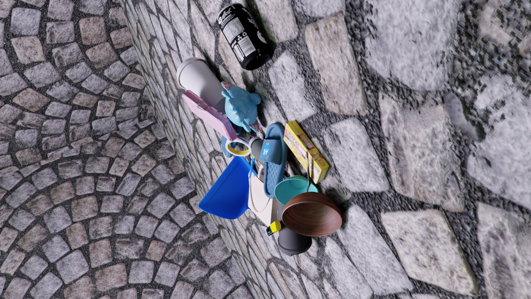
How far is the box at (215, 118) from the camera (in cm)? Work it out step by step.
Edges: (182, 94), (248, 144)
Real size across the view: about 27.2 cm
Apparent size = sqrt((248 - 182)^2 + (144 - 94)^2) = 83 px
Focal length: about 380 px
Depth = focal length * real size / apparent size = 380 * 27.2 / 83 = 124.5 cm
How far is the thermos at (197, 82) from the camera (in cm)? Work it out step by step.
Edges: (177, 68), (224, 98)
Real size across the view: about 19.8 cm
Apparent size = sqrt((224 - 177)^2 + (98 - 68)^2) = 56 px
Depth = focal length * real size / apparent size = 380 * 19.8 / 56 = 134.4 cm
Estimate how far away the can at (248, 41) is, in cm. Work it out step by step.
Edges: (227, 6), (261, 66)
Real size across the view: about 16.5 cm
Apparent size = sqrt((261 - 227)^2 + (66 - 6)^2) = 69 px
Depth = focal length * real size / apparent size = 380 * 16.5 / 69 = 90.9 cm
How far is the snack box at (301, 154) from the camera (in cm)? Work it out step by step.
Edges: (286, 124), (324, 178)
Real size across the view: about 16.3 cm
Apparent size = sqrt((324 - 286)^2 + (178 - 124)^2) = 66 px
Depth = focal length * real size / apparent size = 380 * 16.3 / 66 = 93.8 cm
